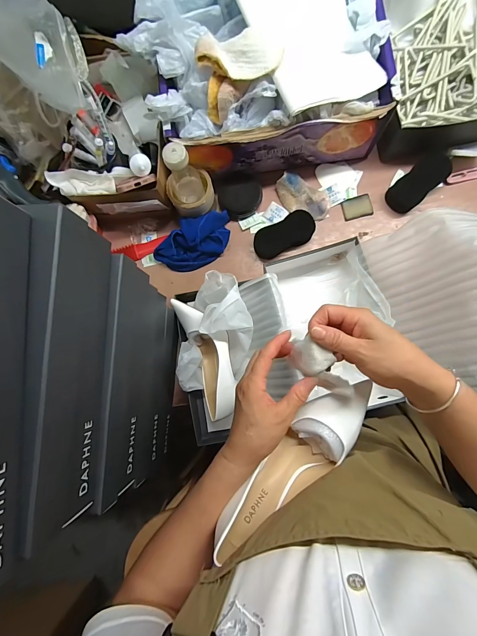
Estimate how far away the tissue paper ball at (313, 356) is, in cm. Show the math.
Opposite edges: (292, 341), (329, 369)
True size parallel to the image plane ~ 5.1 cm
Size in pixels = sqrt((329 - 292)**2 + (369 - 341)**2) = 46 px
Focal length ~ 300 px
Depth = focal length * true size / size in pixels = 300 * 5.1 / 46 = 33.3 cm
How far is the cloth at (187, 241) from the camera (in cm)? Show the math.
Opposite edges: (153, 254), (230, 234)
True size parallel to the image plane ~ 16.8 cm
Size in pixels = sqrt((230 - 153)**2 + (254 - 234)**2) = 80 px
Depth = focal length * true size / size in pixels = 300 * 16.8 / 80 = 63.0 cm
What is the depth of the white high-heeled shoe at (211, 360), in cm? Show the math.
Opposite edges: (174, 299), (217, 421)
True size parallel to the image plane ~ 24.7 cm
Size in pixels = sqrt((217 - 174)**2 + (421 - 299)**2) = 129 px
Depth = focal length * true size / size in pixels = 300 * 24.7 / 129 = 57.4 cm
